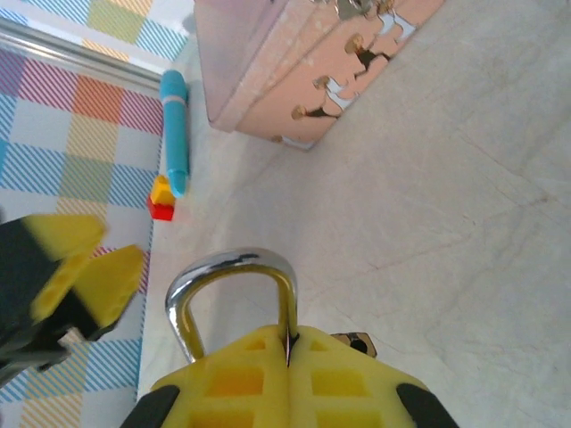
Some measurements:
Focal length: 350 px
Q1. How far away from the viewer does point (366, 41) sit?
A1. 21.7 cm

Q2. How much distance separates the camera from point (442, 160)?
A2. 19.3 cm

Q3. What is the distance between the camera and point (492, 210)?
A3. 16.7 cm

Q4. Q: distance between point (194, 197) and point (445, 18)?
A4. 38.1 cm

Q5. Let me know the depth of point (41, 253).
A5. 18.8 cm

